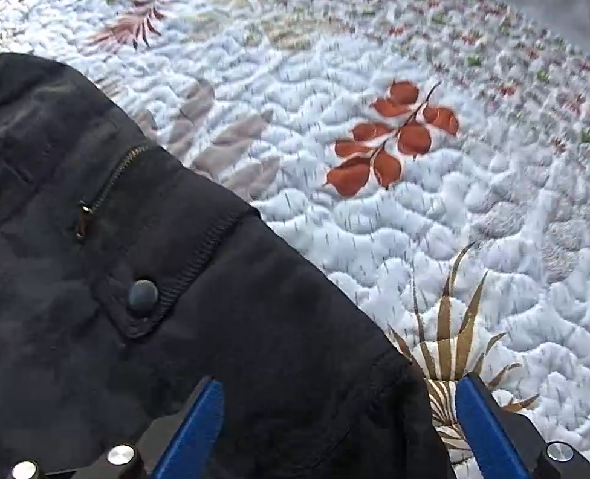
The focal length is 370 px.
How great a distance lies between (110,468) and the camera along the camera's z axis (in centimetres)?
6.3

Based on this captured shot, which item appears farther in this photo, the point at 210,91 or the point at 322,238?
the point at 210,91

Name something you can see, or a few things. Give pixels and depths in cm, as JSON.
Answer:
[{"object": "pants", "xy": [112, 261], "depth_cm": 17.5}, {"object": "bedspread", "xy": [523, 171], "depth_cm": 19.4}, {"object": "snap button", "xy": [143, 295], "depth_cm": 16.2}]

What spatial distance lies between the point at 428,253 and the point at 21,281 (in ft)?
0.73

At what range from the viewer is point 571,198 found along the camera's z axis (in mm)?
182

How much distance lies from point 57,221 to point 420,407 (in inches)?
8.54

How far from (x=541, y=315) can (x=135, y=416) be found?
0.20 meters

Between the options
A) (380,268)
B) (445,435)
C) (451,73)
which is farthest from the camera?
(451,73)

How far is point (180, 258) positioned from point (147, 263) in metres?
0.02

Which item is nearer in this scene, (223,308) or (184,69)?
(223,308)

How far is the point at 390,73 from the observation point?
24.0cm

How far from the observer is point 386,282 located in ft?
0.58

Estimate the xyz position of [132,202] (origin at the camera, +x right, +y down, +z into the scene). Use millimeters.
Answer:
(-87, -21, 185)

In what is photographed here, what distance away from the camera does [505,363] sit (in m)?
0.15

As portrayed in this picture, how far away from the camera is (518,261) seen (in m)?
0.17

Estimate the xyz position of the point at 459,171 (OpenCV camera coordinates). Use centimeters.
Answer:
(9.4, -4.2, 20.0)

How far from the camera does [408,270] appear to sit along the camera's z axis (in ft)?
0.59

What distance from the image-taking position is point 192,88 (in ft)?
0.83
